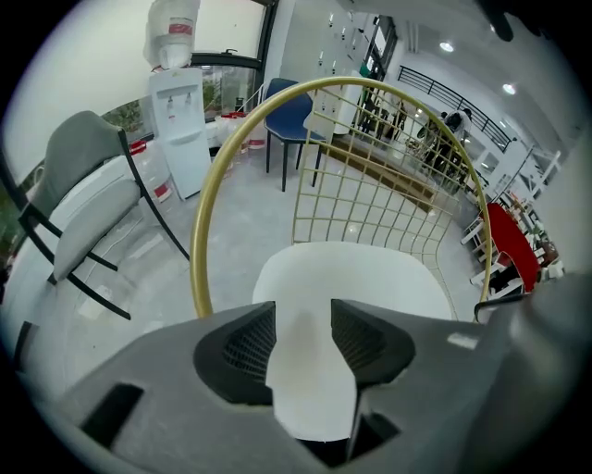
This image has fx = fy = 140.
3D dist the blue chair at pixel (291, 106) to point (365, 128): 286.6 cm
point (319, 255) vs the blue chair at pixel (291, 106) nearer camera: Point (319, 255)
point (319, 228) distance to camera: 92.3 cm
proximity winner point (278, 198) vs point (365, 128): Point (278, 198)
camera-to-point (195, 200) distance: 87.5 cm
estimated depth of point (279, 346): 12.6 cm
point (411, 163) depth estimate: 211.0 cm
